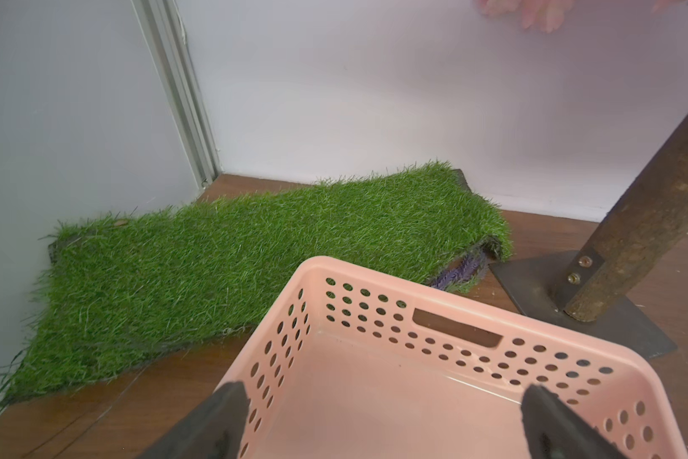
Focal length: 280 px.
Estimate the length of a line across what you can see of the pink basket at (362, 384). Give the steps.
Real size ≈ 27.1 cm
Opposite edges: (237, 358), (640, 358)
Size in the image = 640 - 237 = 403 px
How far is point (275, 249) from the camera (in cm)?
32.5
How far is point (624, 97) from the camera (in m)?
0.38
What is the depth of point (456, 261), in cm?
35.1
